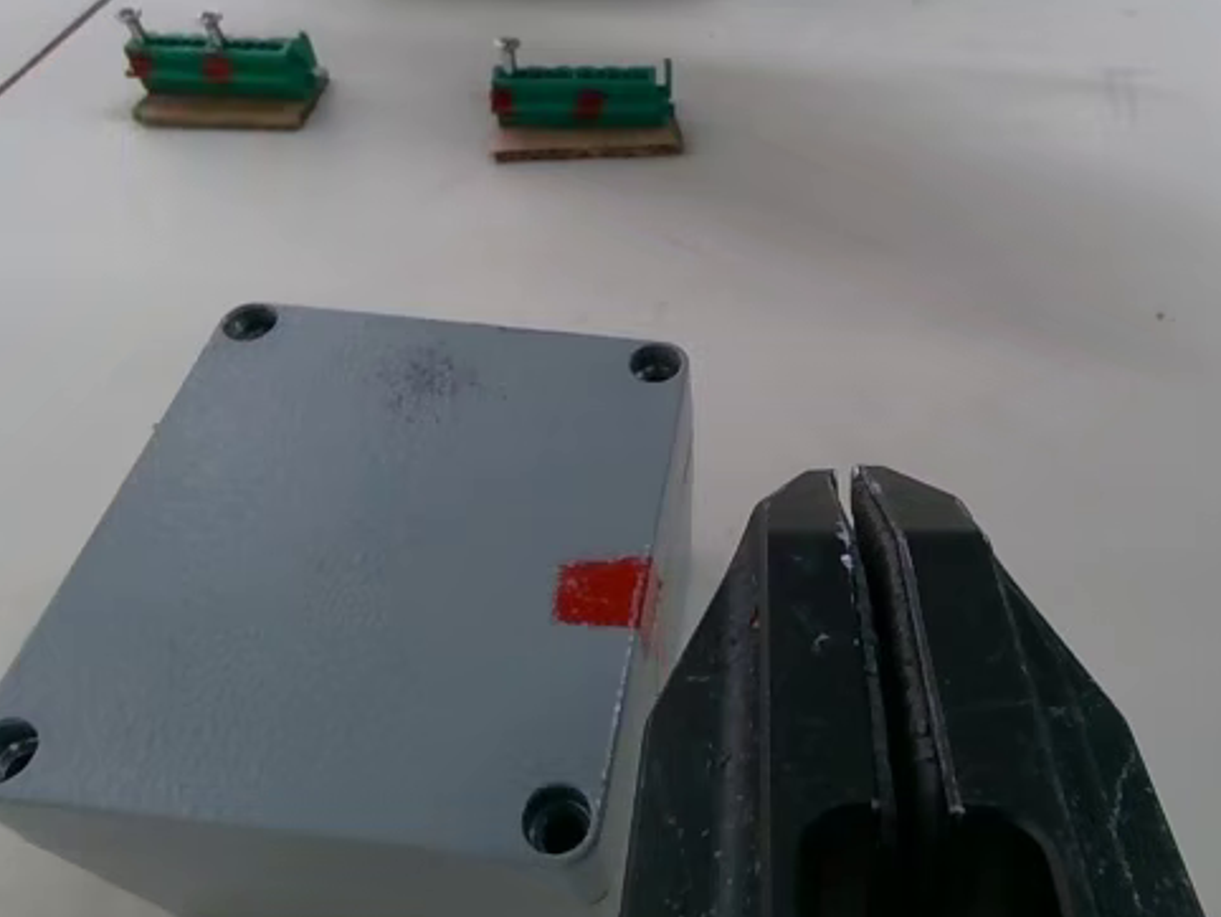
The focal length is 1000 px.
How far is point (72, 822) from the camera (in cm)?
10.6
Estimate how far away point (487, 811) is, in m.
0.104
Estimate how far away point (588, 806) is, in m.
0.106
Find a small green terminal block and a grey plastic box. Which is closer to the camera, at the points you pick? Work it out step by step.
Small green terminal block: pixel (206, 79), depth ≈ 26.5 cm
Grey plastic box: pixel (330, 690), depth ≈ 11.3 cm
Comparison: 11.3 < 26.5
Answer: grey plastic box
